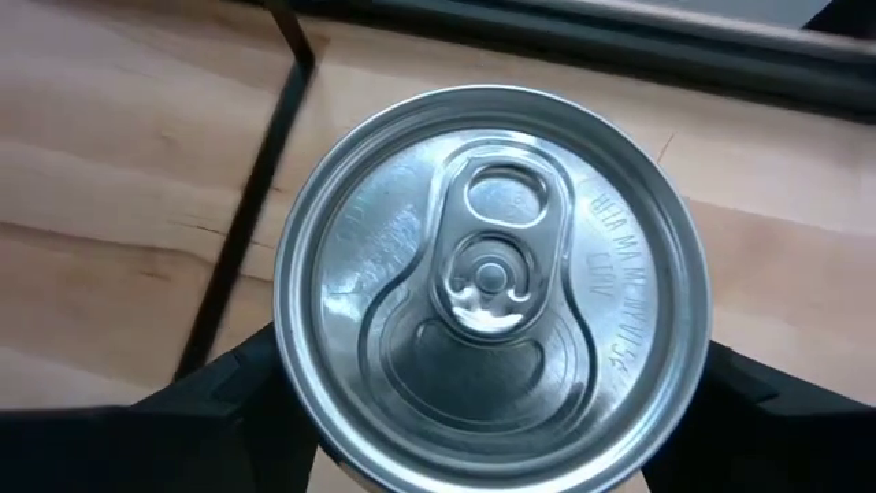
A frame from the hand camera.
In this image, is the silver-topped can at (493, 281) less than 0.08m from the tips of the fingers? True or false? true
